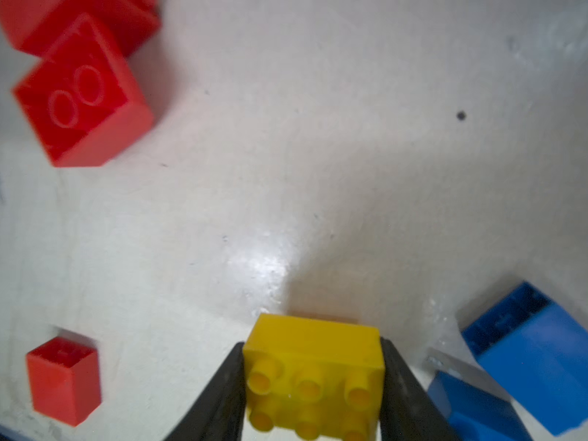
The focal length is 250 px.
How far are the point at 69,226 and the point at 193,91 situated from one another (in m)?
0.10

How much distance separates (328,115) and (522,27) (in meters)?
0.07

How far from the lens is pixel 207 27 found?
0.10 meters

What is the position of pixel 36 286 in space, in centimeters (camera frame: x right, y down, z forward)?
(-15.7, 3.8, 16.4)

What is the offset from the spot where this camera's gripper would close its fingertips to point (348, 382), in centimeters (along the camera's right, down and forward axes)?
(1.2, 0.0, -1.5)

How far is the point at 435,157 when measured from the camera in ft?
0.29

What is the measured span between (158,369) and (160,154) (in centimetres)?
11.5

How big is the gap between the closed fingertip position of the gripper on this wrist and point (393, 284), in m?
0.04

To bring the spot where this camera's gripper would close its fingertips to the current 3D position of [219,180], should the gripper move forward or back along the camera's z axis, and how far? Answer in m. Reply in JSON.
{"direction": "forward", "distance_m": 0.021}

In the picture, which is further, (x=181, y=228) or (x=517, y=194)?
(x=181, y=228)

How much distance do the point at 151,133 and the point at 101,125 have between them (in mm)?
23

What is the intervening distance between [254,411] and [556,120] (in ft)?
0.46

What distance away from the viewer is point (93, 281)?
0.494 ft

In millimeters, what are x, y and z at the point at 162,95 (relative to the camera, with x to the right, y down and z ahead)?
(-58, -52, 115)

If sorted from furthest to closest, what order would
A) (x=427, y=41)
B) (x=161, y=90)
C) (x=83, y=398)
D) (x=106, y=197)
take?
(x=83, y=398) → (x=106, y=197) → (x=161, y=90) → (x=427, y=41)

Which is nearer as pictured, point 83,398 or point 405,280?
point 405,280

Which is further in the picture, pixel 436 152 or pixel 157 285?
pixel 157 285

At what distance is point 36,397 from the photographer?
16.0 centimetres

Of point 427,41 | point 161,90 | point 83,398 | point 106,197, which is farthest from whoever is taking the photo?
point 83,398

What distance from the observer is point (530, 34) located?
0.244 feet

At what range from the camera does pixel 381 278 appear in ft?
0.34

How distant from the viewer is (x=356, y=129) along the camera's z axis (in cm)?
9.5

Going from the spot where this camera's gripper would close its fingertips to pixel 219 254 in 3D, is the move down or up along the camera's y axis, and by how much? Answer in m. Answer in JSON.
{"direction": "up", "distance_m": 0.034}

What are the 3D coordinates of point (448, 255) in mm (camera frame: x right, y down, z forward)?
(62, 13, 95)

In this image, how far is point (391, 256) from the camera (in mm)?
101

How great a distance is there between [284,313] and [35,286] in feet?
0.52

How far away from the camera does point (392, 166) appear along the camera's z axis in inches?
3.71
